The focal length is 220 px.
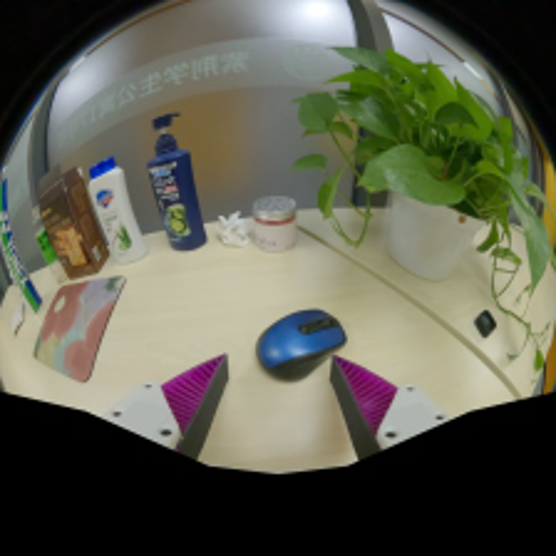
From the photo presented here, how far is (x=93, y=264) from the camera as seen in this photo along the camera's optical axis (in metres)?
0.315

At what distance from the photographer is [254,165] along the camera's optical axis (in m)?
0.456

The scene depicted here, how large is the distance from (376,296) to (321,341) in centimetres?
12.2

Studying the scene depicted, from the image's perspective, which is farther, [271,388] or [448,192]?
[271,388]

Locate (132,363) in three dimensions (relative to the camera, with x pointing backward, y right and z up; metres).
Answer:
(-0.198, -0.172, -0.102)

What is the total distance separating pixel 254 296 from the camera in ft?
0.910

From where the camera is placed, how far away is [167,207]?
0.977 ft

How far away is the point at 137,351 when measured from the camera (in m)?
0.212

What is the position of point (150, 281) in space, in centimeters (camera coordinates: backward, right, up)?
(-30.3, -20.4, -0.7)

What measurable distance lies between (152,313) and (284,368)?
192 millimetres

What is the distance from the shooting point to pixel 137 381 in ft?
0.598

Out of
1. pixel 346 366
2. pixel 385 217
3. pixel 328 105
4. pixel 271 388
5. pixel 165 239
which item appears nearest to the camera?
pixel 346 366

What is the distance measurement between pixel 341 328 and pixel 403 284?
0.145 meters

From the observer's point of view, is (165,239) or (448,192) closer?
(448,192)

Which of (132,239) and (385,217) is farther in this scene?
(385,217)

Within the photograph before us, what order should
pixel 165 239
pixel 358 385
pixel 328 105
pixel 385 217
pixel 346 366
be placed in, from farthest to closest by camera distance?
pixel 385 217 > pixel 165 239 > pixel 328 105 > pixel 346 366 > pixel 358 385

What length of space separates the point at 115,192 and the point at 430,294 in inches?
20.45

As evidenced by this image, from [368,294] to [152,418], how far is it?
0.275 metres

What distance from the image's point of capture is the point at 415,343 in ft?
0.695

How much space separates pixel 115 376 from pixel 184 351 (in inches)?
4.09

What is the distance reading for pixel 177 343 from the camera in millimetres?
223

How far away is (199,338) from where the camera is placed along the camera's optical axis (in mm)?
230

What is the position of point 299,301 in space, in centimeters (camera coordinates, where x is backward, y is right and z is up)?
(-26.9, 2.6, -3.0)
